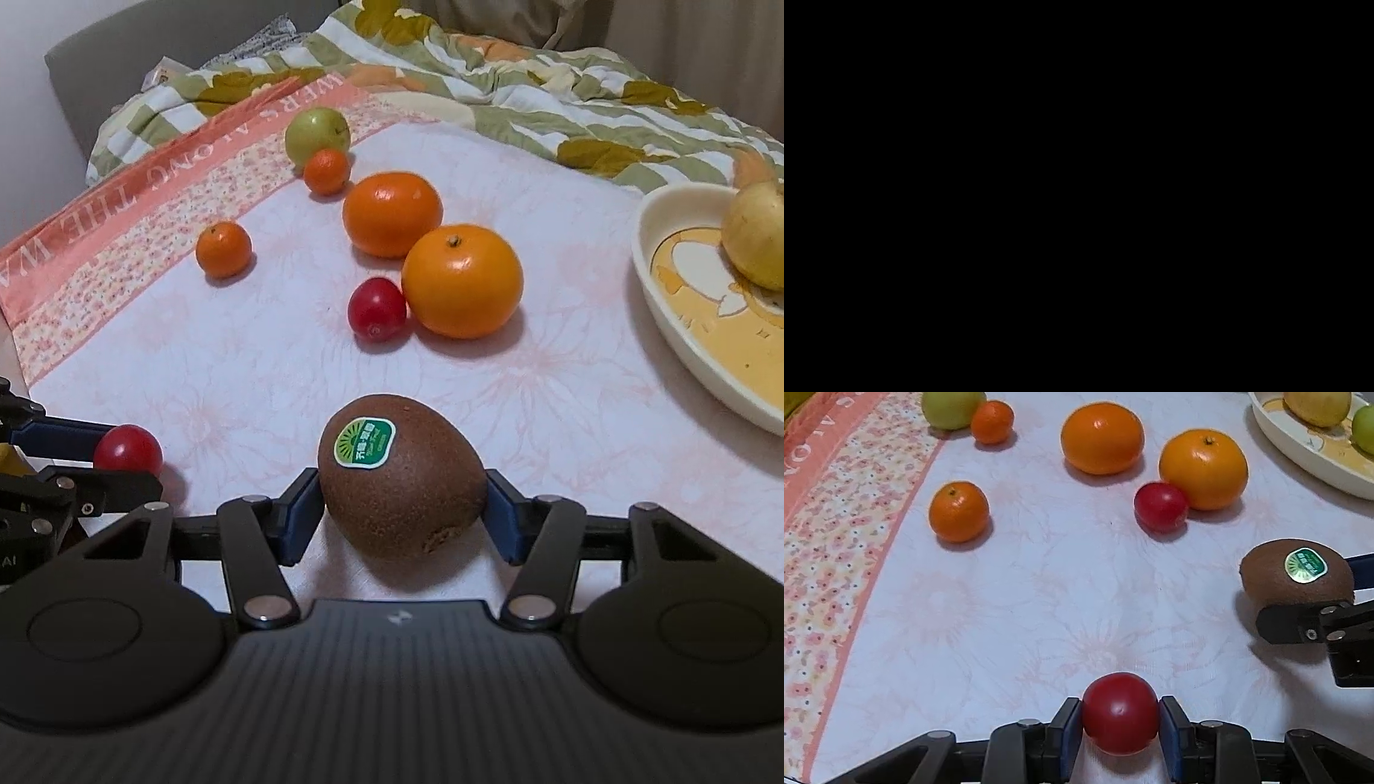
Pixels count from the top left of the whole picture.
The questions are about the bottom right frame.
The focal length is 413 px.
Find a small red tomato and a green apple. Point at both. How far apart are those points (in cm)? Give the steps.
Small red tomato: pixel (1120, 714), depth ~ 14.3 cm
Green apple: pixel (952, 398), depth ~ 27.1 cm
Gap across the image ~ 24.4 cm
Depth gap = 27.1 - 14.3 = 12.8 cm
Distance = sqrt(gap across the image**2 + depth gap**2) = sqrt(24.4**2 + 12.8**2) = 27.6 cm
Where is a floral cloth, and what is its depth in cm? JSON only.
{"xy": [1012, 617], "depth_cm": 21.1}
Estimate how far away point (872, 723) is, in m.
0.170
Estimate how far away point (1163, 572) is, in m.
0.236
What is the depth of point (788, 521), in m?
0.236
